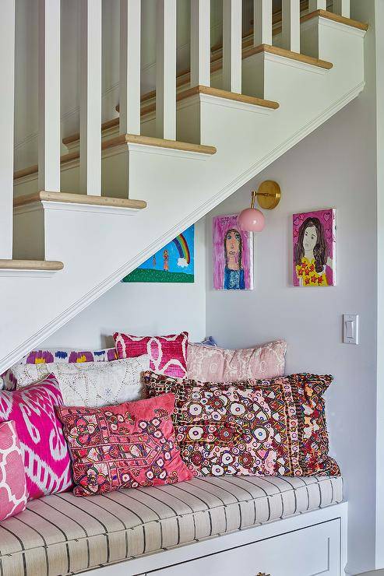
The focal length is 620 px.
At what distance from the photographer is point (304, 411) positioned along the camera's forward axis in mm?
2576

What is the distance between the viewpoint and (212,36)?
3.23 m

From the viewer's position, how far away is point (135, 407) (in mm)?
2445

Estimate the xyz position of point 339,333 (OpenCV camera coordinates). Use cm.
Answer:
(62, 19, 261)

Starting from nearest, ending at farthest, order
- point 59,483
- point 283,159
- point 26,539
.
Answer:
point 26,539, point 59,483, point 283,159

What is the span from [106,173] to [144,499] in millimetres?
1150

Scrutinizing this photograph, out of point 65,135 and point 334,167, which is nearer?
point 334,167

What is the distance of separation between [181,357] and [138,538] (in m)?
1.03

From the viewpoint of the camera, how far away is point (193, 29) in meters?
1.89

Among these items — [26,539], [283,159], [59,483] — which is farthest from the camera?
[283,159]

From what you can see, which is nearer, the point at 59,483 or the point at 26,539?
the point at 26,539

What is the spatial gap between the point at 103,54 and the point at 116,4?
0.25 meters

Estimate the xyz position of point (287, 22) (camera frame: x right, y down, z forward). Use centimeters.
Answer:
(32, -90, 212)

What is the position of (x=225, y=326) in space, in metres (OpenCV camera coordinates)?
(0.17, 0.20, 3.25)

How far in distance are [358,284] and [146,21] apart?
1.76 m

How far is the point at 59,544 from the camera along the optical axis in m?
1.88

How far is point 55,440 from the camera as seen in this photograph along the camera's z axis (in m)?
2.27

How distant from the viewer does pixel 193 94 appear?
6.17 ft

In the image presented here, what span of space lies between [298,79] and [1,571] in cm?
181

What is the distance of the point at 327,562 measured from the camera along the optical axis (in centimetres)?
250

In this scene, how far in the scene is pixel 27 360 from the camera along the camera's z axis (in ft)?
8.80

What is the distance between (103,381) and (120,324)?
0.53m

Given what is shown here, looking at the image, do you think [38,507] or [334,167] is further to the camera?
[334,167]
